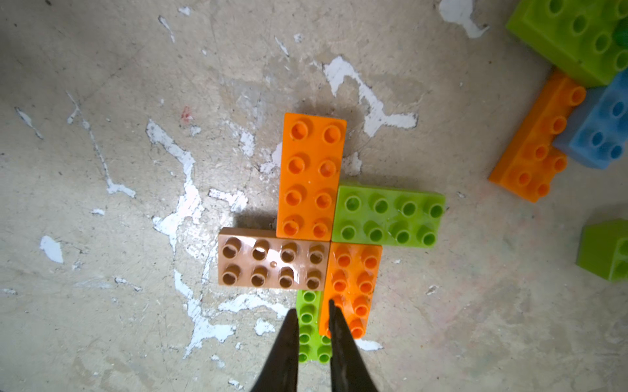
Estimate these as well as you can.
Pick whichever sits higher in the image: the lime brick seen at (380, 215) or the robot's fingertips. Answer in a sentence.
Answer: In the image, the lime brick seen at (380, 215) appears higher than the robot's fingertips.
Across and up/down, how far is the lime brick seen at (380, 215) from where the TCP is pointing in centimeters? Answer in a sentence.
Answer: Centering the claw on the lime brick seen at (380, 215) means moving it 3.8 centimeters to the right and 2.2 centimeters up.
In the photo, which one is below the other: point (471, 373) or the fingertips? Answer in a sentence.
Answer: Point (471, 373) appears below the fingertips in the photo.
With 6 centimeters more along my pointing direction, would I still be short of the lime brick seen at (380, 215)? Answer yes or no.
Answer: No.
